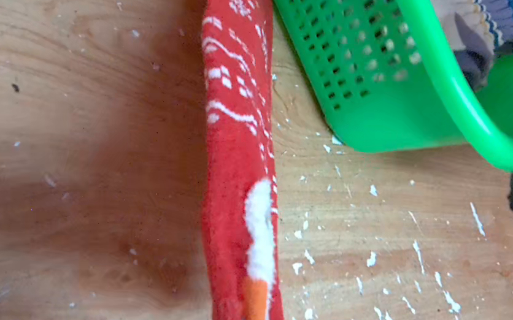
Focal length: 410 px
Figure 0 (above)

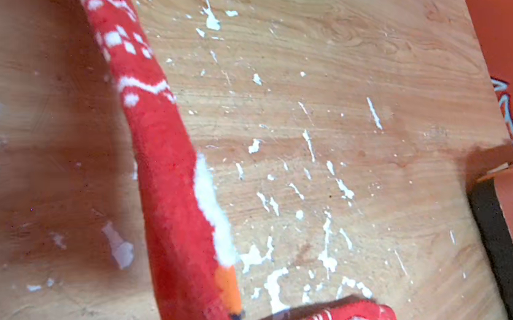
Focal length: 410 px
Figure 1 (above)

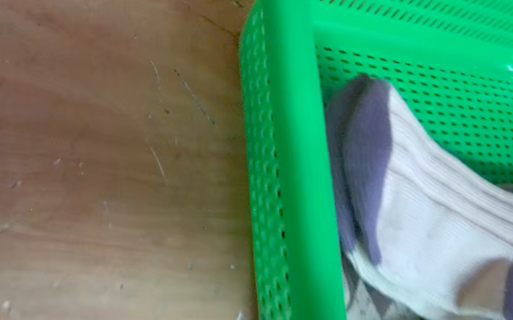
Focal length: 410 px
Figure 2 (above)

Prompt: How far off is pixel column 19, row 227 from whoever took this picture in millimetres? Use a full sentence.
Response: The depth of pixel column 19, row 227 is 161 mm.

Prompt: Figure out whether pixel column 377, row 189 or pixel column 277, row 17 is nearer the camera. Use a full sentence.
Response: Of pixel column 277, row 17 and pixel column 377, row 189, the lower depth value goes to pixel column 277, row 17.

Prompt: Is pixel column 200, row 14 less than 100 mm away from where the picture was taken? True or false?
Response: false

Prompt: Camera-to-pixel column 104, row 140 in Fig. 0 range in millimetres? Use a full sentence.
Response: Pixel column 104, row 140 in Fig. 0 is at a depth of 173 mm.

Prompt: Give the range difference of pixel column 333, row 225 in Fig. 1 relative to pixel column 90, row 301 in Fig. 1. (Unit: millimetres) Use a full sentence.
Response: Behind pixel column 90, row 301 in Fig. 1, at a greater camera distance, sits pixel column 333, row 225 in Fig. 1, by 120 mm.

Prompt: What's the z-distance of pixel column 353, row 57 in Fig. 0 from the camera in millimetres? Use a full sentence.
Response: In camera coordinates, pixel column 353, row 57 in Fig. 0 has a depth of 235 mm.

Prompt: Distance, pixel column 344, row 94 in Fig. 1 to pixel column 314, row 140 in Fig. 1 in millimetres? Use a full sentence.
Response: The distance separating pixel column 344, row 94 in Fig. 1 and pixel column 314, row 140 in Fig. 1 is roughly 64 mm.

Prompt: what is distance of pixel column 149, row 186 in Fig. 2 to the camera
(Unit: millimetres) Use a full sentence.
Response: From where the picture was taken, pixel column 149, row 186 in Fig. 2 is about 190 mm away.

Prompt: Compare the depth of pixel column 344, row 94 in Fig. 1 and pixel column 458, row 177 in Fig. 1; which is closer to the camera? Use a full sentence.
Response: When pixel column 344, row 94 in Fig. 1 and pixel column 458, row 177 in Fig. 1 are compared by distance to the camera, the closer is pixel column 344, row 94 in Fig. 1.

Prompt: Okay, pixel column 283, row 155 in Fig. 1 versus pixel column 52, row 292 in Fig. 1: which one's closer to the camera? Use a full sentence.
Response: Pixel column 283, row 155 in Fig. 1 and pixel column 52, row 292 in Fig. 1 differ in depth, and the closer of them is pixel column 52, row 292 in Fig. 1.

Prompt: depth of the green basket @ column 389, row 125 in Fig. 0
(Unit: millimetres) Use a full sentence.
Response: The depth at the green basket @ column 389, row 125 in Fig. 0 is 238 mm.

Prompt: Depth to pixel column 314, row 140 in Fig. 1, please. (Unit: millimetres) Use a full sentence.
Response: Along the camera's viewing axis, pixel column 314, row 140 in Fig. 1 is 289 mm out.

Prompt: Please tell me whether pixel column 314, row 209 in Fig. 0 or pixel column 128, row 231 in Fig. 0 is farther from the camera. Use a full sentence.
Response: Between pixel column 314, row 209 in Fig. 0 and pixel column 128, row 231 in Fig. 0, the more distant from the lens is pixel column 314, row 209 in Fig. 0.

